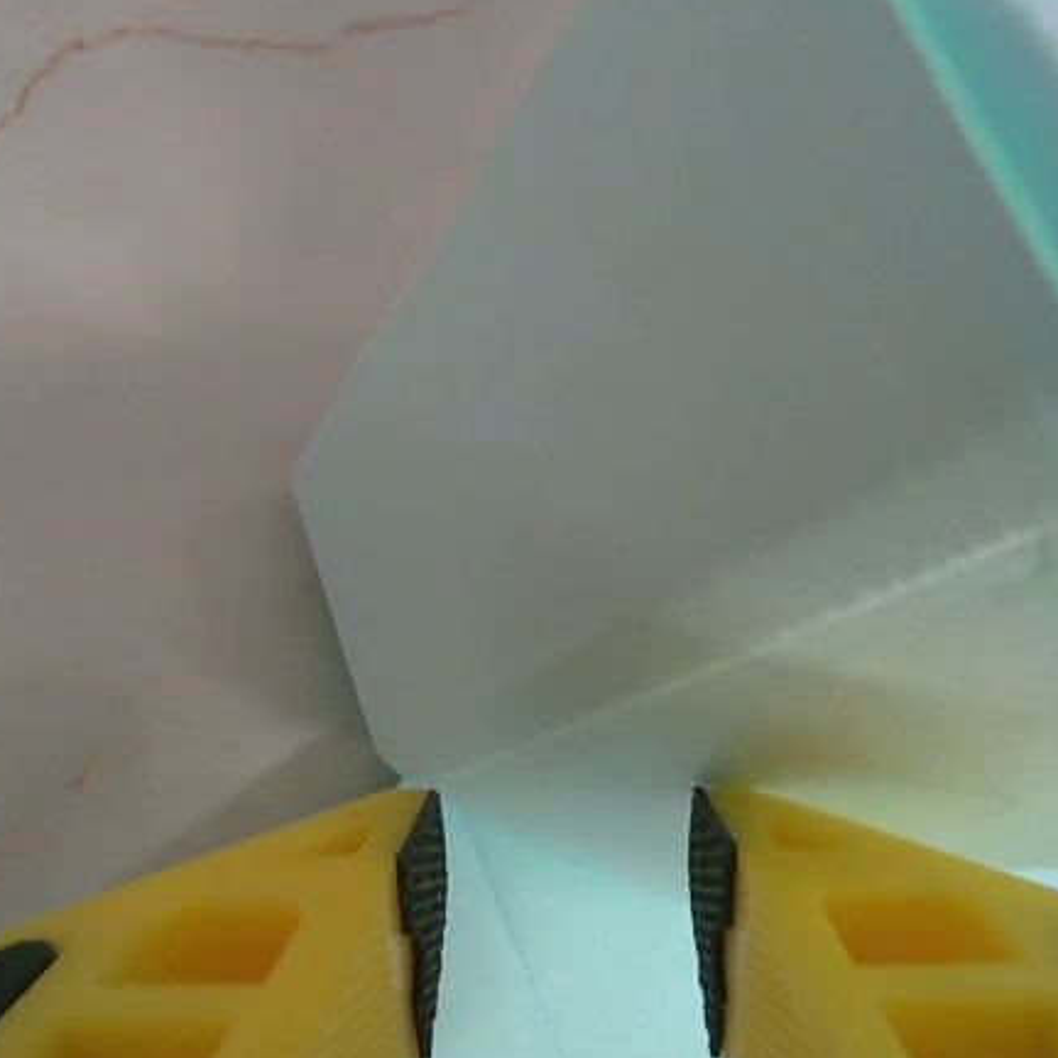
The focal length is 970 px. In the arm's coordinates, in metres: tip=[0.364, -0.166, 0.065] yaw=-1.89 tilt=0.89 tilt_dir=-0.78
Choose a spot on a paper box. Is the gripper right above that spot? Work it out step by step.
Paper box: pixel (750, 383)
Where the gripper would land: (399, 827)
Offset right in the picture: about -0.012 m (measured in the arm's xy plane; from this camera angle, the point appears right of the landing spot)
Offset up in the picture: about 0.028 m
Picture right, in the arm's axes = (cos(yaw), sin(yaw)) = (cos(-1.89), sin(-1.89)) = (-0.314, -0.949)
Picture up, in the arm's axes = (-sin(yaw), cos(yaw)) = (0.949, -0.314)
Move = offset right * picture right + offset up * picture up = -0.012 * (-0.314, -0.949) + 0.028 * (0.949, -0.314) = (0.030, 0.003) m
Target = tip + move = (0.364, -0.166) + (0.030, 0.003) = (0.394, -0.163) m
Length of the move = sqrt(0.030^2 + 0.003^2) = 0.030 m
Lined up (within 0.02 m)? 0.030 >= 0.02, so no
